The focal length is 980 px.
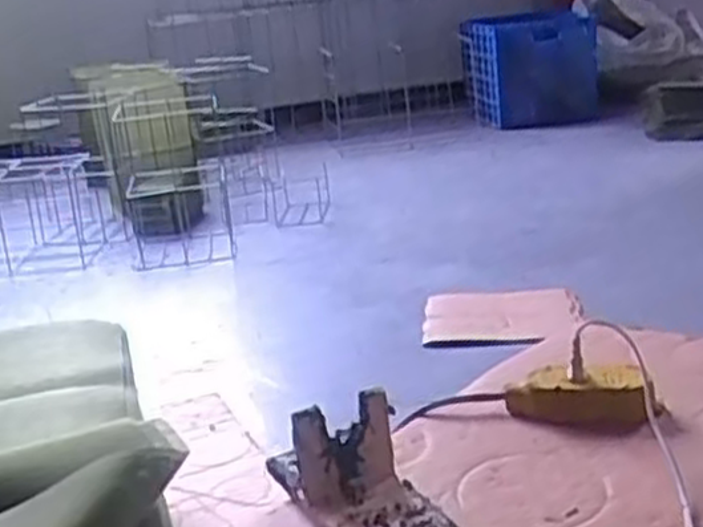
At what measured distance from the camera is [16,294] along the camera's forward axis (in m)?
2.452

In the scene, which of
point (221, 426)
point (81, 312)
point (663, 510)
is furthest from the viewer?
point (81, 312)

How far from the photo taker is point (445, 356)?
1.914 metres

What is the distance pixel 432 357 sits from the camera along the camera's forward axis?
74.98 inches

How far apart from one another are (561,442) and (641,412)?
80 mm

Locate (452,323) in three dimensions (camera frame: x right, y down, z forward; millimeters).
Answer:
(204, 120, 1984)

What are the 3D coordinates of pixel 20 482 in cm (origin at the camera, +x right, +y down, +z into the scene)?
(-46.4, 30.8, 140.2)

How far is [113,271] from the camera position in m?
2.541

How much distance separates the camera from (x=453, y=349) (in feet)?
6.300

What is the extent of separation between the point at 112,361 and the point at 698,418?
1297mm

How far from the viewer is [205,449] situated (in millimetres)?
1594

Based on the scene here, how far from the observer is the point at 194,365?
1952mm

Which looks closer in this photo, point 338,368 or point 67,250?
point 338,368

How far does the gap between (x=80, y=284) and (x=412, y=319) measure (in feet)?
2.896

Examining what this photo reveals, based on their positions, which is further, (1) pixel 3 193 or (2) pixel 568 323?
(1) pixel 3 193

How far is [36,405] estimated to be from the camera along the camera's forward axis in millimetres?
1748

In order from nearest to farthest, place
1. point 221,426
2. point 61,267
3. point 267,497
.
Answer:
1. point 267,497
2. point 221,426
3. point 61,267

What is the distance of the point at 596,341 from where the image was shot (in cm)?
101.4

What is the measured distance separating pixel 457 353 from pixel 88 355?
28.44 inches

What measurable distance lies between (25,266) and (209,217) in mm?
524

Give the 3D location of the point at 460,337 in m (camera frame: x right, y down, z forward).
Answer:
(0.216, 0.147, 1.952)

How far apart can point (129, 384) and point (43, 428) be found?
189mm

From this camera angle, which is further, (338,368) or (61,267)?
(61,267)
